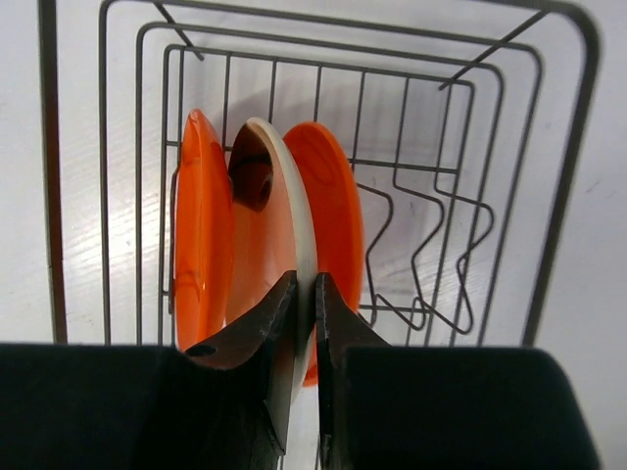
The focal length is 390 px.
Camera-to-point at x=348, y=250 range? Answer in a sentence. In this image, the depth of the point at x=348, y=250 is roughly 16.6 centimetres.
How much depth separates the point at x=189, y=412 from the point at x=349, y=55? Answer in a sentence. Along the depth axis, the point at x=349, y=55 lies beyond the point at x=189, y=412 by 22.1 centimetres.
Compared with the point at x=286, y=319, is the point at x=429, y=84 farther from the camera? Yes
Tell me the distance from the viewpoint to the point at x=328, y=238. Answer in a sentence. The distance between the lens and the point at x=328, y=238 is 17.7 centimetres.
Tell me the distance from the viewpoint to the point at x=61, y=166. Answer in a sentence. The distance from the camera to the point at x=61, y=166 comes out to 27.7 centimetres.
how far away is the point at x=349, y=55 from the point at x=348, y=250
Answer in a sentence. Taking depth into account, the point at x=348, y=250 and the point at x=349, y=55 are 16.5 centimetres apart.
